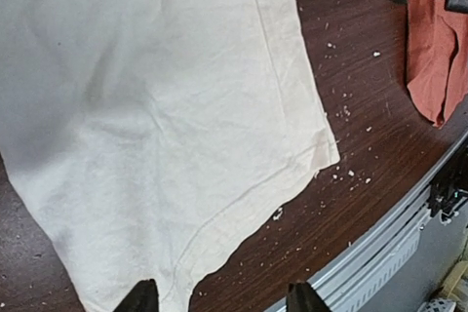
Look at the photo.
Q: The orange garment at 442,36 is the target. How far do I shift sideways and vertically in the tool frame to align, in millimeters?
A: To line the gripper up with the orange garment at 442,36 in its own frame, it should move 245 mm to the right and 53 mm up.
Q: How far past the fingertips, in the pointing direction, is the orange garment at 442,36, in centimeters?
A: Approximately 26.0 cm.
